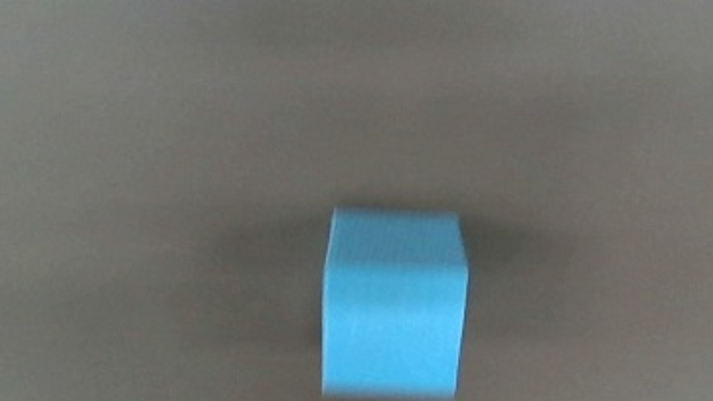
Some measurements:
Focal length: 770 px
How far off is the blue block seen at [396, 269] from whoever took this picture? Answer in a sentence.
In camera coordinates, the blue block seen at [396, 269] has a depth of 31.9 centimeters.
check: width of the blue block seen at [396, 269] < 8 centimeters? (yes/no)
Yes
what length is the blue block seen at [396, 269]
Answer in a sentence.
Based on the photo, the length of the blue block seen at [396, 269] is estimated at 8.5 centimeters.
